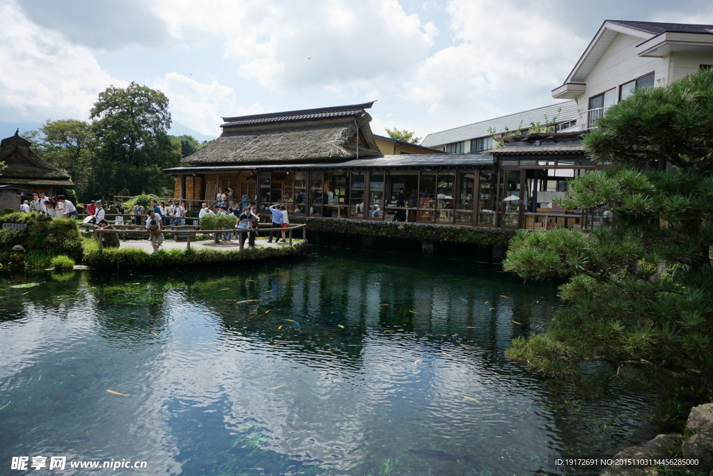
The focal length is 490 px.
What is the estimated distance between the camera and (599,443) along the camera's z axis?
518 centimetres

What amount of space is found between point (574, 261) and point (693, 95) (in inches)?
67.7

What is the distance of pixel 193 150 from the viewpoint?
2985 inches

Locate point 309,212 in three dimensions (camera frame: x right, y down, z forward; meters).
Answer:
(-2.32, -1.27, 24.05)

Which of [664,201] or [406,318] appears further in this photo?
[406,318]

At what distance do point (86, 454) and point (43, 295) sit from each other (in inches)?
299

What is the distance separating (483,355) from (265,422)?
3900mm

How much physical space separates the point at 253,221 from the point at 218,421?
1207cm

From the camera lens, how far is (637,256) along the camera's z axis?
409cm

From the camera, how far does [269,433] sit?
17.6 ft

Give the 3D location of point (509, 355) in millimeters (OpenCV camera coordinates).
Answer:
(1656, 1267, 5281)

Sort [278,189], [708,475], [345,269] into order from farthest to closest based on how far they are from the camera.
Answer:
1. [278,189]
2. [345,269]
3. [708,475]

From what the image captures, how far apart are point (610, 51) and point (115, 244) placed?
1966cm

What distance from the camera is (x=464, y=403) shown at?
6.20m

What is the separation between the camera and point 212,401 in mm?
6047

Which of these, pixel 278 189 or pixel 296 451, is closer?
pixel 296 451

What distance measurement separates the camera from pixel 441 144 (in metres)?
47.7

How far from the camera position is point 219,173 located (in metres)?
30.3

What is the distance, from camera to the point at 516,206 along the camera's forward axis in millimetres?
17984

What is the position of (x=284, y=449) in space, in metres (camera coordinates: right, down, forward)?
(-0.75, 2.20, 5.09)

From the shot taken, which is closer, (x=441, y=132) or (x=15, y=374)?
(x=15, y=374)

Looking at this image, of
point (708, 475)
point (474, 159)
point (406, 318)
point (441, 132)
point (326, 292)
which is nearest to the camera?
point (708, 475)

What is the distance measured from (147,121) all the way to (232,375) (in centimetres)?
3987
